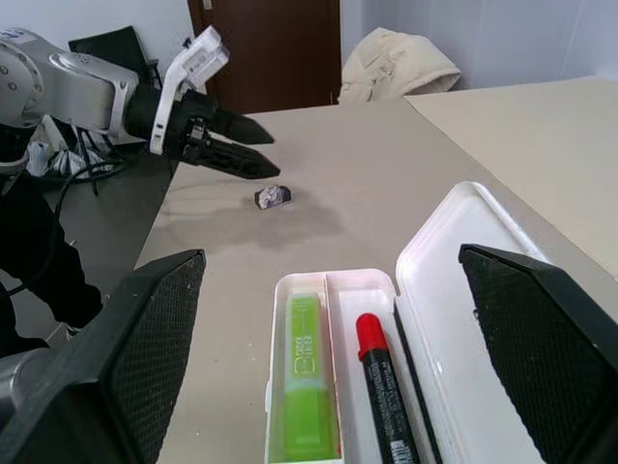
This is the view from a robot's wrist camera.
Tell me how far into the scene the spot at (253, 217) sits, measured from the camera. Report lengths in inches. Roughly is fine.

16 in

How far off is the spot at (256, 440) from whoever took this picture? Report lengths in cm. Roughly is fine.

22 cm

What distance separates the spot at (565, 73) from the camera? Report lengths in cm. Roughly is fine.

81 cm

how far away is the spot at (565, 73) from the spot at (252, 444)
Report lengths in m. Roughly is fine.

0.95 m

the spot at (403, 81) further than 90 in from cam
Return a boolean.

false

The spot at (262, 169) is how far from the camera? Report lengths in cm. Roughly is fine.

34 cm

